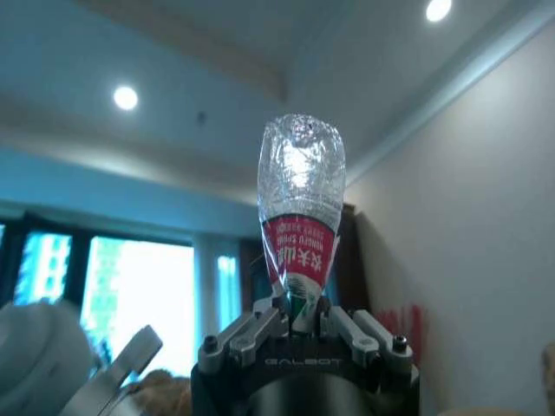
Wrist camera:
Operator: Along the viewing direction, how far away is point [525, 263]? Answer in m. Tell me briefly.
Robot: 1.60 meters, roughly.
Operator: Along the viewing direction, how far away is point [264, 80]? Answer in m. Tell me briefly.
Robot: 2.08 meters, roughly.
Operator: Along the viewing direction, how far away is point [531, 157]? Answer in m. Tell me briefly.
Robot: 1.63 meters, roughly.
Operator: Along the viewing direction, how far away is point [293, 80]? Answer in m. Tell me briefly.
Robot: 2.07 meters, roughly.
